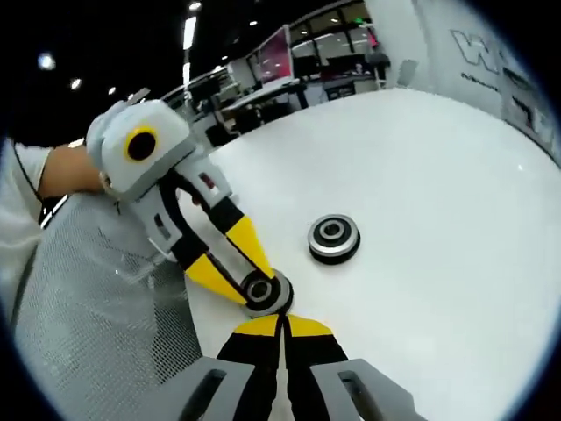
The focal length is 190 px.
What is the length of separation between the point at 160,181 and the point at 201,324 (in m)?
0.135

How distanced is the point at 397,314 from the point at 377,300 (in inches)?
0.78

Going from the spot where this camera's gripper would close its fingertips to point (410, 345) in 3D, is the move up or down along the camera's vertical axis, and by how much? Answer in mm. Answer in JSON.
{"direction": "down", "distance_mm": 20}

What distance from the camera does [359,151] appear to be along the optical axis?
0.258 metres

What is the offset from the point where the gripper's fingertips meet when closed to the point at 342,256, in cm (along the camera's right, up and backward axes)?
(4.3, 3.5, -1.3)

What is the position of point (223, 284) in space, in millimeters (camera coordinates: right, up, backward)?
(-41, -43, -120)

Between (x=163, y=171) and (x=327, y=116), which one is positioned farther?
(x=327, y=116)

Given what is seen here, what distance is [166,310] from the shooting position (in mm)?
160

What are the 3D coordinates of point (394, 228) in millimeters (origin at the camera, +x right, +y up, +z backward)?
(103, -5, -150)

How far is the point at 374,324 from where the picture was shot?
10.3 centimetres

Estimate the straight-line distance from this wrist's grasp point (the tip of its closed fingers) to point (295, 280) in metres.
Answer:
0.028

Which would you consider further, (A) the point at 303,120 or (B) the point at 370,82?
(B) the point at 370,82

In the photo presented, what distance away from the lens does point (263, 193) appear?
0.252 m

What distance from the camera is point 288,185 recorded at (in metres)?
0.246

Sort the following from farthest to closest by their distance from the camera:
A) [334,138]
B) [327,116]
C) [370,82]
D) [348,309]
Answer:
[370,82] → [327,116] → [334,138] → [348,309]

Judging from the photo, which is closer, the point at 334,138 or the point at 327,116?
the point at 334,138

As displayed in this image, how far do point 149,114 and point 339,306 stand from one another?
0.633 feet

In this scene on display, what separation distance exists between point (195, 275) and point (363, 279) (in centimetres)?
12.6

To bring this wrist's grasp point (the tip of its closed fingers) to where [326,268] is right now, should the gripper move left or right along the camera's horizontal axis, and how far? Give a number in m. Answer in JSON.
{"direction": "right", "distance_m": 0.032}

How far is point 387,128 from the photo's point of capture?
0.982ft

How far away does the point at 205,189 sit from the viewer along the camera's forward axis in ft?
0.448

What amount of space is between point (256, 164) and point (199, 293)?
24.3 centimetres

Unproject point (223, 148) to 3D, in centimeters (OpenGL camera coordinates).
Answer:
(-16.9, 21.3, -48.5)

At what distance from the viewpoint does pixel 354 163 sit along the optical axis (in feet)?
0.781

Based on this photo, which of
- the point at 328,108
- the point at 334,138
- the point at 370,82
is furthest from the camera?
the point at 370,82

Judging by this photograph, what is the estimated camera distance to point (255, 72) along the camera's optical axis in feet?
10.222

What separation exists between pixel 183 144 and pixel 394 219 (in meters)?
0.198
